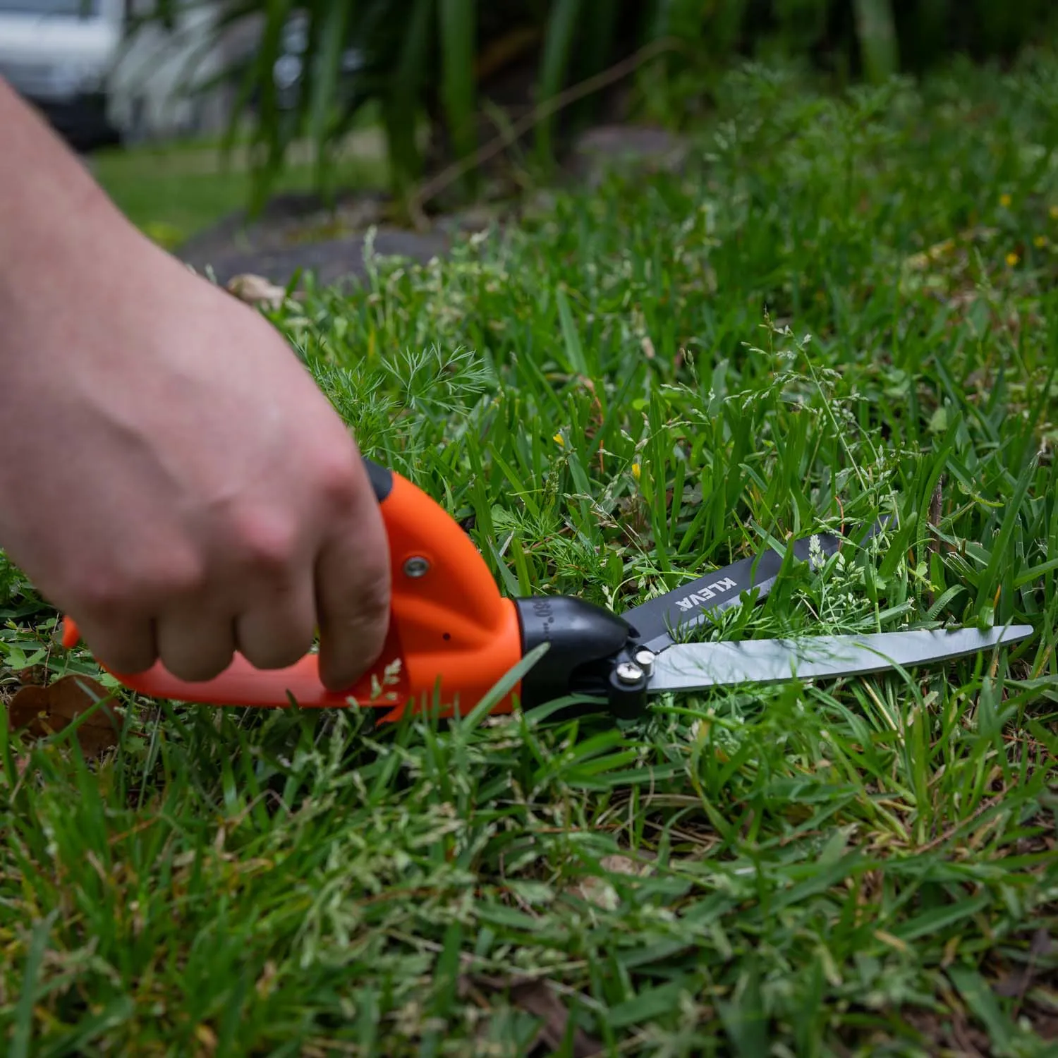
<question>how wide would u say the orange plastic housing near (418, 639) is
Give it in cm. Digits only.</question>
<answer>8.2</answer>
<question>What size is the grass shears near (573, 630) along its longest edge? Give it in cm. Digits only.</question>
<answer>34.0</answer>
<question>Looking at the picture, what's the actual width of the black pivot housing near (580, 654)? Give it in cm. Digits only.</question>
<answer>4.4</answer>
<question>What is the real-world size of the metal blade near (812, 656) at its longest? Give it in cm. Digits only.</question>
<answer>14.3</answer>
<question>depth of the metal blade near (812, 656)
Give it in cm. Digits only.</question>
<answer>58.0</answer>
<question>How far is the orange plastic housing near (418, 639) from me, looking through this camera? Give it in cm. Digits only.</question>
<answer>53.6</answer>
